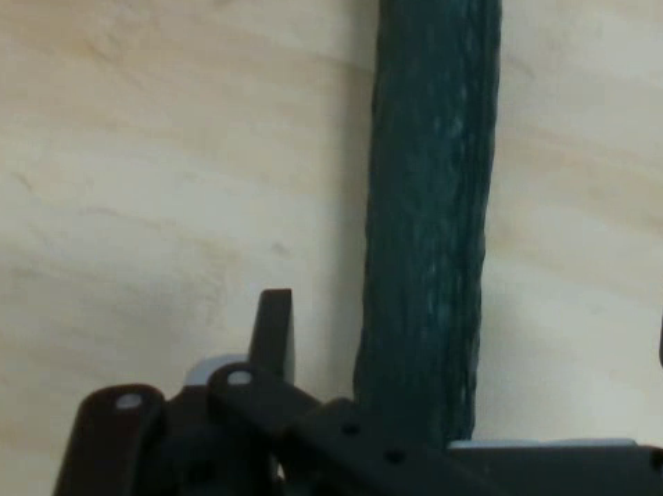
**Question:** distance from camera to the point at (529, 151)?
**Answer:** roughly 26 cm

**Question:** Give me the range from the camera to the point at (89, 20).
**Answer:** roughly 27 cm

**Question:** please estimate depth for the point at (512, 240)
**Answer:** roughly 26 cm

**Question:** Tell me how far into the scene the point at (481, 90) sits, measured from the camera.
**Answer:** roughly 23 cm

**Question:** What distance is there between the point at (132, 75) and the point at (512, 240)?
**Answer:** roughly 13 cm

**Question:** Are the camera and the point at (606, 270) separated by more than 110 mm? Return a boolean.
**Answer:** true

